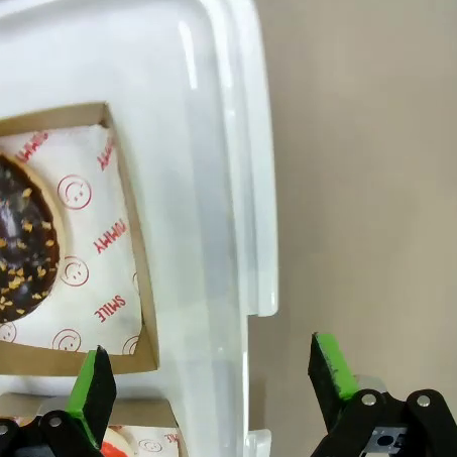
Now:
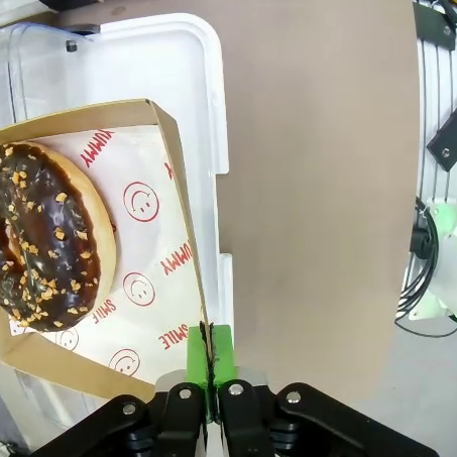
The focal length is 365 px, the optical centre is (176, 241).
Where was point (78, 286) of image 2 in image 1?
moved
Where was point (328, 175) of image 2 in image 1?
[435, 276]
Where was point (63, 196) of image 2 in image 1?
moved
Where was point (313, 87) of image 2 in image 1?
[427, 115]
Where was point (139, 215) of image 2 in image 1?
moved
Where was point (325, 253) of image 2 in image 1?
[407, 388]
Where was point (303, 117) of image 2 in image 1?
[409, 176]
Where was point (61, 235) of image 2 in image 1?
moved
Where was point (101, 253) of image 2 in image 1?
moved
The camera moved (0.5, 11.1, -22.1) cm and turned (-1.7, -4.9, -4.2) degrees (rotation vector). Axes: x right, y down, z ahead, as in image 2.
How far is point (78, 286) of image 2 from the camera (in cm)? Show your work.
Same point in image 1: it moved, so can't triangulate
Estimated depth: about 14.5 cm
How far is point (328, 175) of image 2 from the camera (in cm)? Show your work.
Same point in image 1: (435, 276)
Lens distortion: too large to triangulate
Estimated depth: about 40.6 cm
